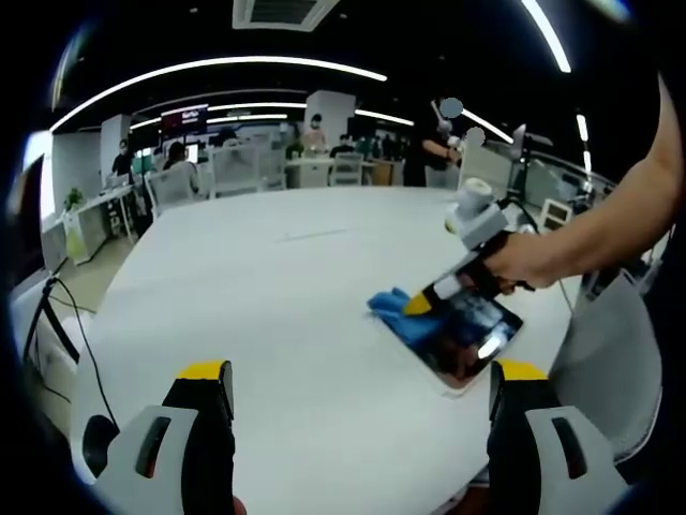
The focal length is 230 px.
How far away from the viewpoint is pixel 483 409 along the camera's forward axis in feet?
0.626

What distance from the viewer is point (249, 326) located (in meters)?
0.289

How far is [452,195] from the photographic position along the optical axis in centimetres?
142.9

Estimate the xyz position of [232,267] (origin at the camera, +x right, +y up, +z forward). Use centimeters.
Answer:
(-25.1, -1.3, 41.9)

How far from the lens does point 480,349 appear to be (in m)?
0.271

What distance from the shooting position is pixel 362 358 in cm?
26.2

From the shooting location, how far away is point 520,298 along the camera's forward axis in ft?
1.282

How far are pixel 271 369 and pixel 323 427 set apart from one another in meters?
0.093

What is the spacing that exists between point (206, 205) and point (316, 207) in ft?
1.706

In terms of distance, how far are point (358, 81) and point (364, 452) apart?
522.5cm

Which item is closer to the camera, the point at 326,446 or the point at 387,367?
the point at 326,446

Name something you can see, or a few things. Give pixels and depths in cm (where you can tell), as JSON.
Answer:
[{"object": "white worktop", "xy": [289, 312], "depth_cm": 32.5}, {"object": "mirror", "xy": [466, 341]}]

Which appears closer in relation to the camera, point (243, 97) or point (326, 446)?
point (326, 446)

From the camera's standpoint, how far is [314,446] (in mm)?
158

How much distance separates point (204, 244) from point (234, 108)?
4712 mm

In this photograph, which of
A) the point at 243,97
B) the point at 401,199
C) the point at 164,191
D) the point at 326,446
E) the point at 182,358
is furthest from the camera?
the point at 243,97

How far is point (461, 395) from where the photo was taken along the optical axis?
0.213m

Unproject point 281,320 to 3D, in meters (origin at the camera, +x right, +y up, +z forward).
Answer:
(-0.105, -0.085, 0.309)
